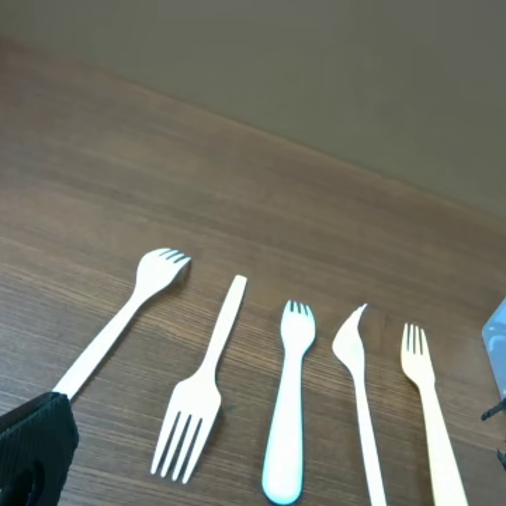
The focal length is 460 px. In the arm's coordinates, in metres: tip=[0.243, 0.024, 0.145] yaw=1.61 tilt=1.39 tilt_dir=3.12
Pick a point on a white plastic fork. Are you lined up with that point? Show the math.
White plastic fork: pixel (162, 262)
Going straight down, the gripper lands: below the image
Gap right in the image ≈ -0.054 m
Gap up in the image ≈ 0.207 m
Image right, in the arm's axes = (cos(yaw), sin(yaw)) = (cos(1.61), sin(1.61)) = (-0.039, 0.999)
Image up, in the arm's axes = (-sin(yaw), cos(yaw)) = (-0.999, -0.039)
Move = gap right * image right + gap up * image up = -0.054 * (-0.039, 0.999) + 0.207 * (-0.999, -0.039) = (-0.205, -0.062) m
Goal = tip + move = (0.243, 0.024) + (-0.205, -0.062) = (0.038, -0.038) m
Length of the move = sqrt((-0.205)^2 + (-0.062)^2) = 0.214 m
Lined up (within 0.02 m)? 0.214 >= 0.02, so no
